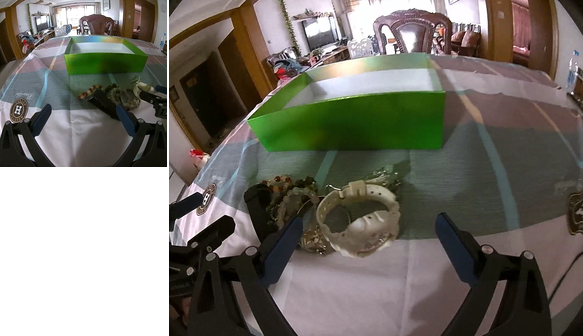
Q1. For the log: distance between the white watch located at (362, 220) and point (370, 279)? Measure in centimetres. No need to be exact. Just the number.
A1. 5

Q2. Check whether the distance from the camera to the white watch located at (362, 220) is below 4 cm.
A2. no

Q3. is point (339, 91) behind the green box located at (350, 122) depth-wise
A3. yes

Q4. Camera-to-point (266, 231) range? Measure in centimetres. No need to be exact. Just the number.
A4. 13

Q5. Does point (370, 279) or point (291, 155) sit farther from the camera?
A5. point (291, 155)

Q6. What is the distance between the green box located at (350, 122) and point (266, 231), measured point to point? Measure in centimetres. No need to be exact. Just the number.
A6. 15

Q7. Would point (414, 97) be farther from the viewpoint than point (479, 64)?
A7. no

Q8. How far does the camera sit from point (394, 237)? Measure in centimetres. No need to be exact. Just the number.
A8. 11

